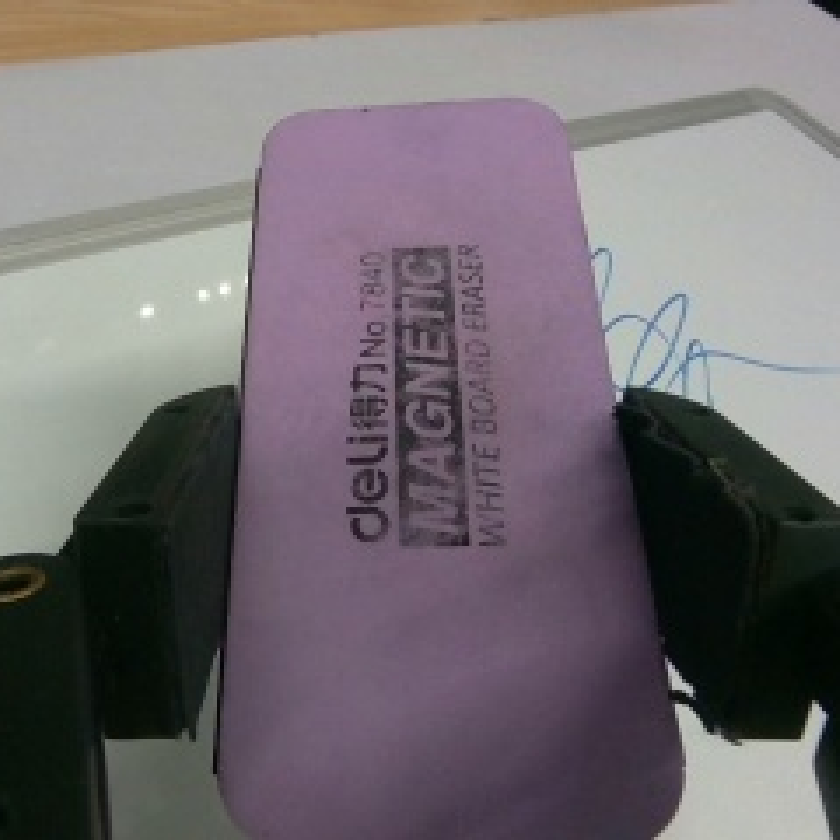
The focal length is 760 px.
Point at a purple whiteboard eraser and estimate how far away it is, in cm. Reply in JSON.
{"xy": [446, 708], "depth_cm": 8.1}
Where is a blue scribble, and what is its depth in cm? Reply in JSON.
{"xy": [673, 358], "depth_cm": 25.4}
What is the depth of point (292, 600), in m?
0.09
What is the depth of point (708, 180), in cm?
33.1
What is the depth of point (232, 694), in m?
0.08
